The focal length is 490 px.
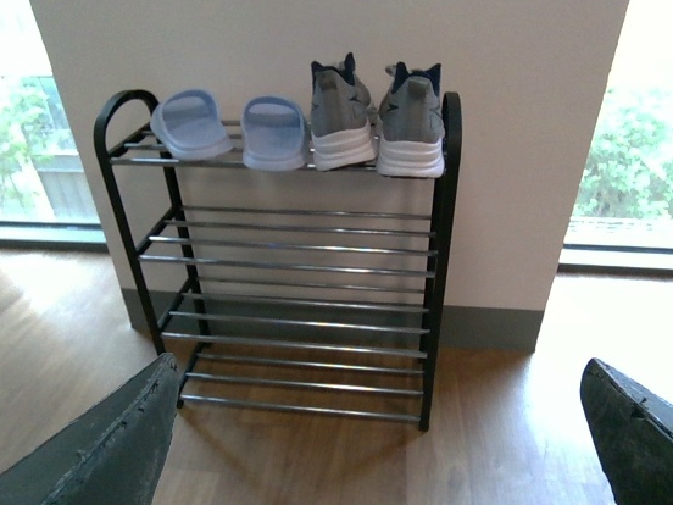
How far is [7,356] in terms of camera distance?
1.117 meters

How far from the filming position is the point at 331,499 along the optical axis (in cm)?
78.4

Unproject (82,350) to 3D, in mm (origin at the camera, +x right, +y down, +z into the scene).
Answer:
(-596, 231, 1132)

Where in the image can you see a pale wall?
(316, 23)

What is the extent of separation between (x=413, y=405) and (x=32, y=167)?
4.230 feet

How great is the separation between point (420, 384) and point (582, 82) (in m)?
0.615

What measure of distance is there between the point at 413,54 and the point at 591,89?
271 millimetres

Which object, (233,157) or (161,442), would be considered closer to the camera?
(161,442)

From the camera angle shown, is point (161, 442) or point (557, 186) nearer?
point (161, 442)

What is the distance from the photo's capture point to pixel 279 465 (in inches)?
32.87

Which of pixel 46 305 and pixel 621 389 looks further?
pixel 46 305

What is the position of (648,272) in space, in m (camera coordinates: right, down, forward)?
(0.856, 0.055, 1.314)

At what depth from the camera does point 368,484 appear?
80.2 centimetres

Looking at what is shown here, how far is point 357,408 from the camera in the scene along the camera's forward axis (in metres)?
0.936

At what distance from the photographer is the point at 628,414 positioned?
0.083 metres

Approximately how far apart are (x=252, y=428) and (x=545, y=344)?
658 mm

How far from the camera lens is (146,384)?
0.086 m

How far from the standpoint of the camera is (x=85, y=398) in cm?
100.4
